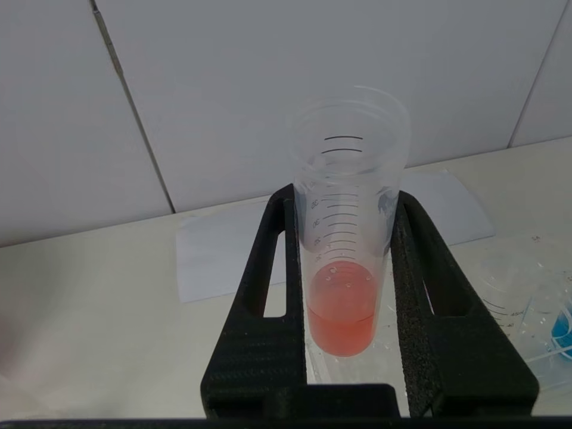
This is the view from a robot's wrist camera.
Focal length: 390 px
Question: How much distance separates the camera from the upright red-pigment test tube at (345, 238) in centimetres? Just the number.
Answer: 10.9

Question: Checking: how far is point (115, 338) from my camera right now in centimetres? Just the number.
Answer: 31.9

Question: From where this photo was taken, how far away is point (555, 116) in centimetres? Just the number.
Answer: 43.4

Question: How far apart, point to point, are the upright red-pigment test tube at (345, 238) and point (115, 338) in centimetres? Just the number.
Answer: 27.6

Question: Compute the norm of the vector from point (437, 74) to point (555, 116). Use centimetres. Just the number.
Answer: 18.8

